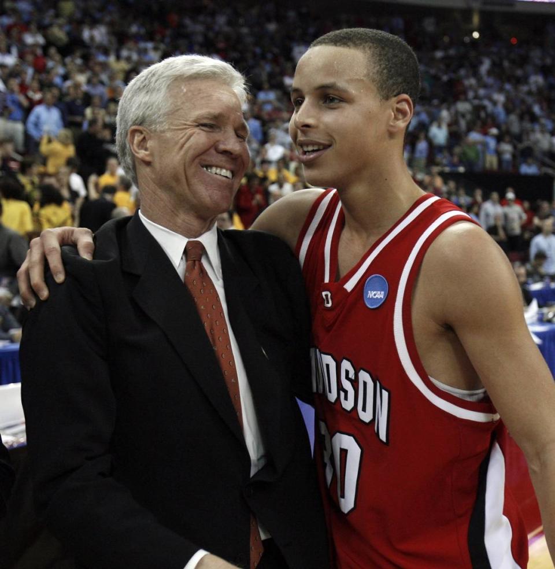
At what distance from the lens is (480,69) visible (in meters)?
21.1

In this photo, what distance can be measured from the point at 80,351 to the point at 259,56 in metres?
17.0

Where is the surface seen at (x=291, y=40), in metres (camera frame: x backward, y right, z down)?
(-18.73, 0.35, -6.25)

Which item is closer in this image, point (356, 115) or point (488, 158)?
point (356, 115)

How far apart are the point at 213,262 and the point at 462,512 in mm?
777

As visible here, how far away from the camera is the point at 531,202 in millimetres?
16297

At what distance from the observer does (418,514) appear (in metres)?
1.59

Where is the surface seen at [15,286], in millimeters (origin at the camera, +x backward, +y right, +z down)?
(-5477, -1965, 15)

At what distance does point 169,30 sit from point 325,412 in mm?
15762

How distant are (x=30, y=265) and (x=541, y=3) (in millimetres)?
25144

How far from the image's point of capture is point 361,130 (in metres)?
1.68

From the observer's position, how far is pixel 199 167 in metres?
1.63

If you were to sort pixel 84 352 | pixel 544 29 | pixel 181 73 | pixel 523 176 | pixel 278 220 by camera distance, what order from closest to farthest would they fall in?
pixel 84 352 → pixel 181 73 → pixel 278 220 → pixel 523 176 → pixel 544 29

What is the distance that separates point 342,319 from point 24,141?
28.9 ft

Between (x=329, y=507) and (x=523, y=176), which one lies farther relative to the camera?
(x=523, y=176)

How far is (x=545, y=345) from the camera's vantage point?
18.2 feet

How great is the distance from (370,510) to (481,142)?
16.2 m

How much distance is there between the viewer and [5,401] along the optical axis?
2.54 meters

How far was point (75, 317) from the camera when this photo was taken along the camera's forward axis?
136 cm

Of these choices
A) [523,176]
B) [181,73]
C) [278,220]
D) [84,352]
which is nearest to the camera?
[84,352]

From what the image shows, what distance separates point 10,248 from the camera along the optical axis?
214 inches

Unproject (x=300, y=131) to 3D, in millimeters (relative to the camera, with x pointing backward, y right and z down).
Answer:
(-1725, 54, -361)

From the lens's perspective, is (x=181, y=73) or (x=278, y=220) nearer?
(x=181, y=73)
